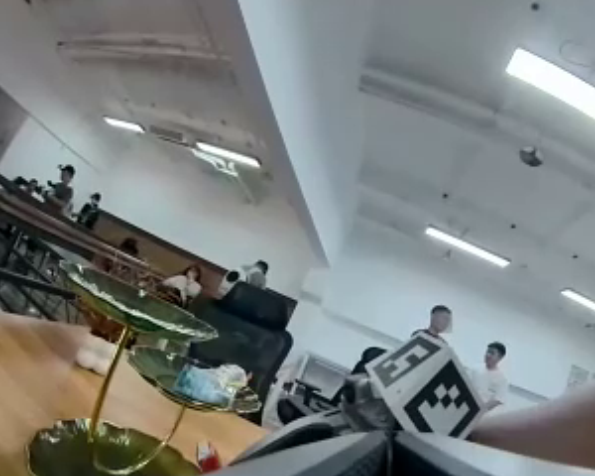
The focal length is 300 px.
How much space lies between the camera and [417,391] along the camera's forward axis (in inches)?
6.42

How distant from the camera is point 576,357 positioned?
3.51 metres

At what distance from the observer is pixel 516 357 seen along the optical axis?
3.77 metres

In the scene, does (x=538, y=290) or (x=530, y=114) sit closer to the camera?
(x=530, y=114)

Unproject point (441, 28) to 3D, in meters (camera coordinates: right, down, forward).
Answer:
(1.033, -1.746, 2.045)

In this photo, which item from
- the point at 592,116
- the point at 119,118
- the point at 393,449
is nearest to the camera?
the point at 393,449

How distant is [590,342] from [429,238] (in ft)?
12.13

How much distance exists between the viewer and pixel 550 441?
0.17m

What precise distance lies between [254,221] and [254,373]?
13.549 feet

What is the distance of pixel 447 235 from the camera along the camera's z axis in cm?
403.6

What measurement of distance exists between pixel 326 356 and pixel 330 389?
1.784ft

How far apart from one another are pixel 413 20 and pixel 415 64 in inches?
17.00

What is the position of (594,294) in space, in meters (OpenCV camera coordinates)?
(4.776, 0.763, 3.313)

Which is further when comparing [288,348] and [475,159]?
[475,159]

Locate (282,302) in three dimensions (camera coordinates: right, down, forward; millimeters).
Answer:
(-83, 330, 1553)

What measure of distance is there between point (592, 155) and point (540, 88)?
1.47m

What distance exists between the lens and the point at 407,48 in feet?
7.86

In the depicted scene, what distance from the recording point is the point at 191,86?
434.6 cm

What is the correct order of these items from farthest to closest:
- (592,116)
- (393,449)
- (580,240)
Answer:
(580,240) → (592,116) → (393,449)

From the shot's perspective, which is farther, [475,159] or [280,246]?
[280,246]

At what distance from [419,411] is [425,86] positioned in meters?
3.07

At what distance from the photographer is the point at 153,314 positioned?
0.34m

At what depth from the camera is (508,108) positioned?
2.25m
